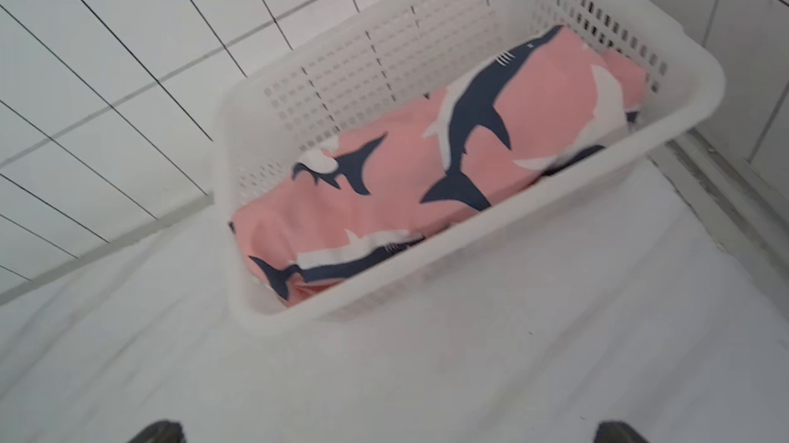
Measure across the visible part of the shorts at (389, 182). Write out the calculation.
Real size ≈ 31.7 cm
Opposite edges: (244, 256), (632, 61)
Size in the image = sqrt((632 - 244)^2 + (256 - 61)^2) = 434 px
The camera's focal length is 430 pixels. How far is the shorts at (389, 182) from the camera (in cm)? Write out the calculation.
Distance from the camera = focal length * real size / size in the image = 430 * 31.7 / 434 = 31.4 cm
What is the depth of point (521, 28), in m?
0.455
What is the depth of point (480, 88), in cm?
33.7
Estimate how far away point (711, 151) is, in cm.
36.5
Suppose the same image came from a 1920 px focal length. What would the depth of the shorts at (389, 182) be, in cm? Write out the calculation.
Distance from the camera = focal length * real size / size in the image = 1920 * 31.7 / 434 = 140.2 cm
